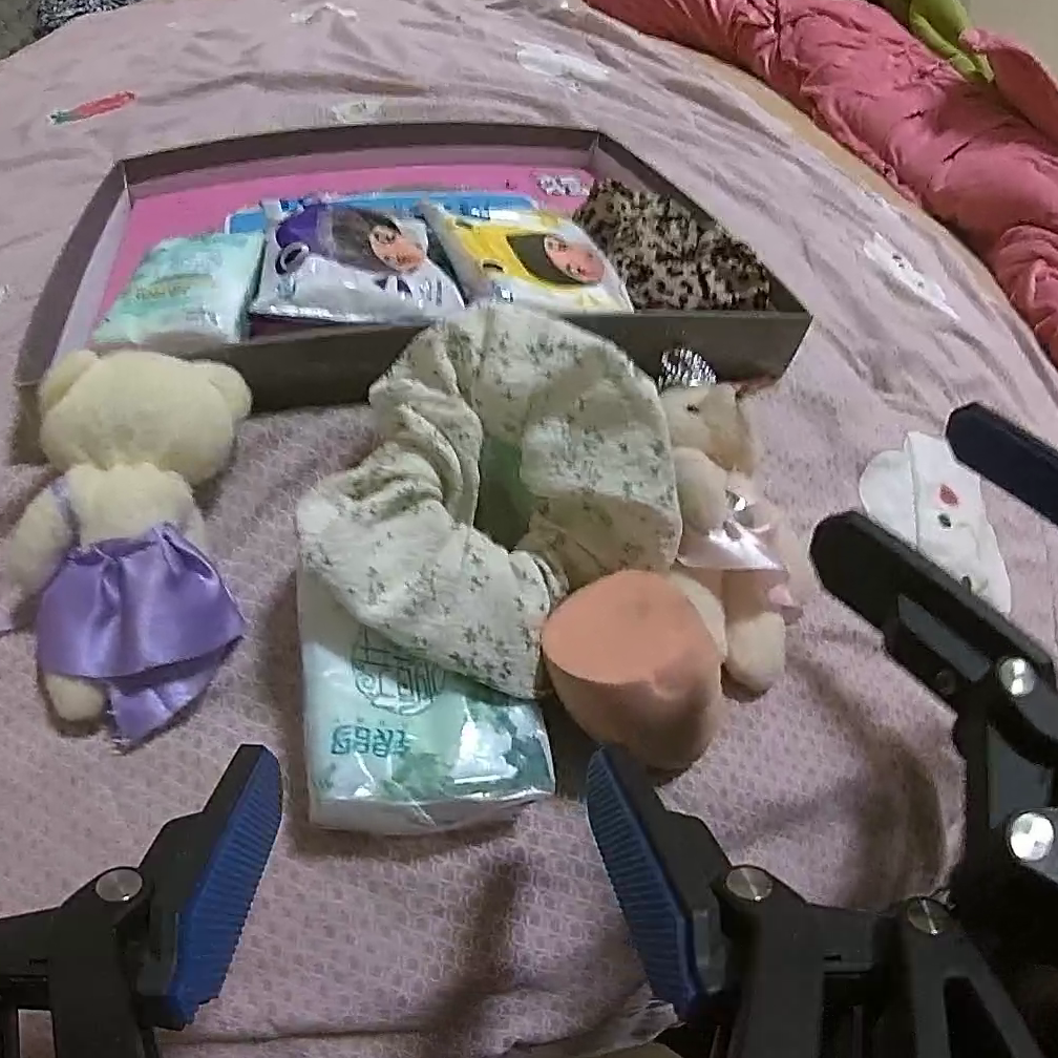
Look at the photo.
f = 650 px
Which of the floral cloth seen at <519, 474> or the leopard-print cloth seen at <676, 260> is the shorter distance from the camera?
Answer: The floral cloth
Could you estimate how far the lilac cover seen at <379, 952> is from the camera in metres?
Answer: 0.14 metres
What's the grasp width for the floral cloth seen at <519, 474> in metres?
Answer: 0.08 metres
